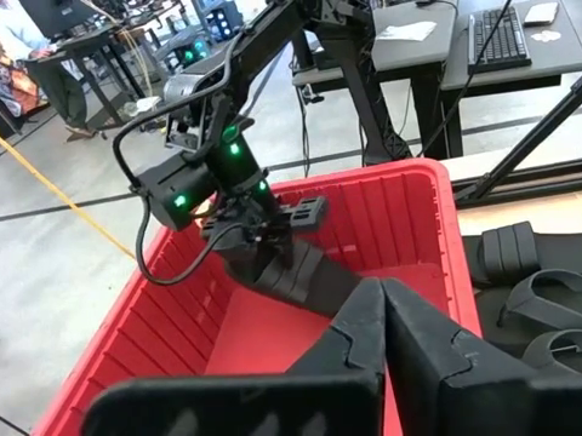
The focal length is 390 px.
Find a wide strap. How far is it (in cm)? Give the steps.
Pixel: (512, 262)
Edge pixels: (503, 226), (516, 281)
Span in pixels = √((516 − 503)² + (281 − 226)²) = 57 px
Physical span ≈ 9.3 cm
Depth = focal length × physical span ÷ span in pixels = 390 × 9.3 ÷ 57 = 63.6 cm
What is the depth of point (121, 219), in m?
2.863
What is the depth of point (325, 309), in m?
0.508
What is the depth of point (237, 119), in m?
0.437
